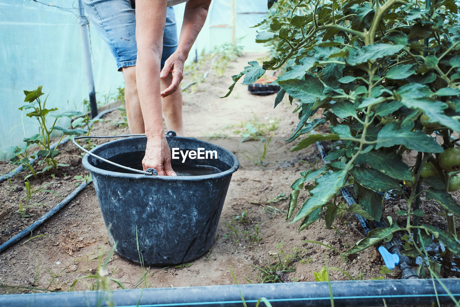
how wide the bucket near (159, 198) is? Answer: 0.313 metres
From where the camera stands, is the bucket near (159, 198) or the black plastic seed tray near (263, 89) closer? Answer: The bucket
